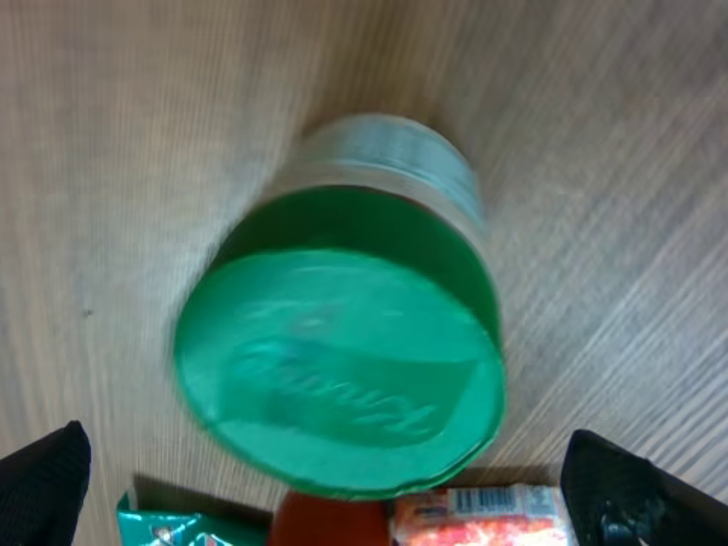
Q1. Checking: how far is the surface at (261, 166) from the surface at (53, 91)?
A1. Around 2.9 in.

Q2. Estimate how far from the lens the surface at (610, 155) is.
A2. Around 5.8 in.

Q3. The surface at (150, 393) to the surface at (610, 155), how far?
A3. Around 8.5 in.

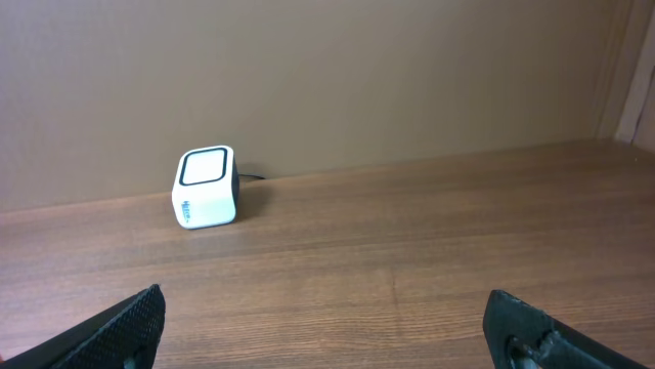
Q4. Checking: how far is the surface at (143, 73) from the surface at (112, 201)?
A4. Around 10.2 in.

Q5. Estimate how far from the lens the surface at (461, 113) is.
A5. Around 23.4 in.

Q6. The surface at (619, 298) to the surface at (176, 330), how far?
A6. Around 16.6 in.

